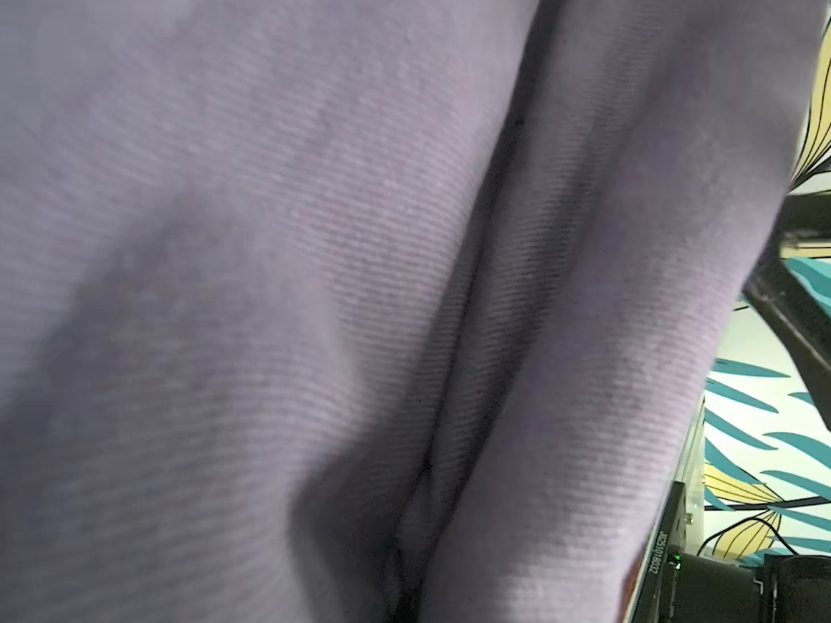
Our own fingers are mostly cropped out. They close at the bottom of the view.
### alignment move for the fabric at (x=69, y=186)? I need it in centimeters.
3.7 left, 7.9 up

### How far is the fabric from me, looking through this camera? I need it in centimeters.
4.6

